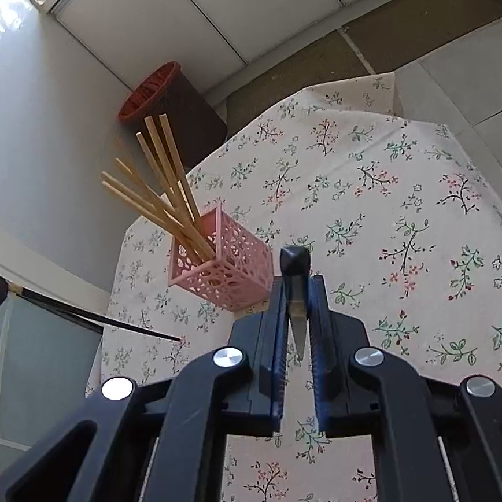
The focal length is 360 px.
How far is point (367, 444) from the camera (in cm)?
25.8
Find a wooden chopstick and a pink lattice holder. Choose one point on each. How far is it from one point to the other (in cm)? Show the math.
Wooden chopstick: pixel (190, 201), depth ≈ 36.3 cm
Pink lattice holder: pixel (235, 279), depth ≈ 36.7 cm
Gap across the image ≈ 9.5 cm
Depth gap = 36.7 − 36.3 = 0.4 cm
Total distance = √(gap across the image² + depth gap²) = √(9.5² + 0.4²) = 9.5 cm
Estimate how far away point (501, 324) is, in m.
0.256
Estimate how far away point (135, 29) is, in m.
1.023
